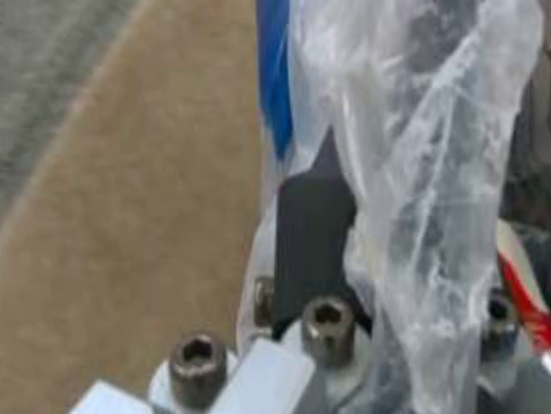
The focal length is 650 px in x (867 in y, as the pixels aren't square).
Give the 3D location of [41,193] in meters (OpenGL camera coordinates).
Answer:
(-0.140, 0.007, -0.397)

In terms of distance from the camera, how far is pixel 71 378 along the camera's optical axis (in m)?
0.357

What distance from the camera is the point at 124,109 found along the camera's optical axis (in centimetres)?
41.6

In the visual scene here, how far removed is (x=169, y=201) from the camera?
39.6cm

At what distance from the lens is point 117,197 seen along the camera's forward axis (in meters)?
0.395

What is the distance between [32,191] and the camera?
0.398 metres

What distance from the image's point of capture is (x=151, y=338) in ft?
1.214

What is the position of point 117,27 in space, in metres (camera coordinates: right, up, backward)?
(-0.107, 0.092, -0.443)

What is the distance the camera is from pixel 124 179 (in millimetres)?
400

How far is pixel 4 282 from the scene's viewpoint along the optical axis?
0.377 meters

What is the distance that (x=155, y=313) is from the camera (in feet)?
1.228
